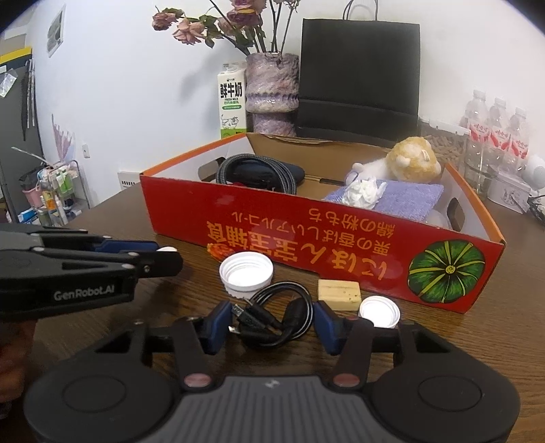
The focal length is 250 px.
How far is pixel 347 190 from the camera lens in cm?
21.4

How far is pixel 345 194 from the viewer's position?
219mm

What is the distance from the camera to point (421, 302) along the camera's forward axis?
173 millimetres

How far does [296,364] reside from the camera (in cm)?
14.4

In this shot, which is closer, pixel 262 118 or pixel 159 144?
pixel 262 118

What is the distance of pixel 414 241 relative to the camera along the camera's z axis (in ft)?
0.491

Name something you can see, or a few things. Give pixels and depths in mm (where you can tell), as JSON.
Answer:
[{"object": "beige block", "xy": [339, 290], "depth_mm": 178}, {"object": "box", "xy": [307, 239], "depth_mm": 186}, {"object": "coiled black USB cable", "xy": [278, 317]}, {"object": "large white lid", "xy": [246, 271], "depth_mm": 197}]

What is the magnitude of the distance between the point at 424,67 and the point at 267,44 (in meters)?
0.370

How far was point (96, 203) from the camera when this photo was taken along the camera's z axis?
1.392 meters

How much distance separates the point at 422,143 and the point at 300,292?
0.711ft

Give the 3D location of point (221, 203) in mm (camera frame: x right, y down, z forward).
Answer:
(-42, -34, 201)

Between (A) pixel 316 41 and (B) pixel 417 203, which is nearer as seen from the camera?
(B) pixel 417 203

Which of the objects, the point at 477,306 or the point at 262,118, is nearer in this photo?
the point at 477,306

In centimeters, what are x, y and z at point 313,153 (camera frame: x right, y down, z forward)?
(6.2, -14.4, 37.3)

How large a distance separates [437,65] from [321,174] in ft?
1.417

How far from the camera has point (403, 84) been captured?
367 millimetres

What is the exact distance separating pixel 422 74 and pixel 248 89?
0.420 meters

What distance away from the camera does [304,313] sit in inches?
6.08
